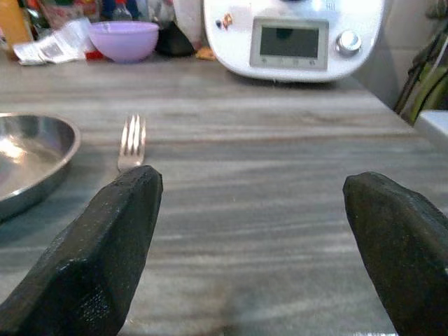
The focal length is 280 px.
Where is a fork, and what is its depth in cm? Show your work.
Location: (132, 140)
Edges: (120, 141), (145, 144)
Span in the image = sqrt((145 - 120)**2 + (144 - 141)**2) = 25 px
Real span ~ 2.6 cm
Distance from the camera = focal length * real span / span in the image = 280 * 2.6 / 25 = 29.1 cm
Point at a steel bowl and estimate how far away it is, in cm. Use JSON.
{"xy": [27, 158], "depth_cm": 24.8}
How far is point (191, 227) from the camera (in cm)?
19.7
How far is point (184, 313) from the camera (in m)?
0.147
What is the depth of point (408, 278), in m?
0.067
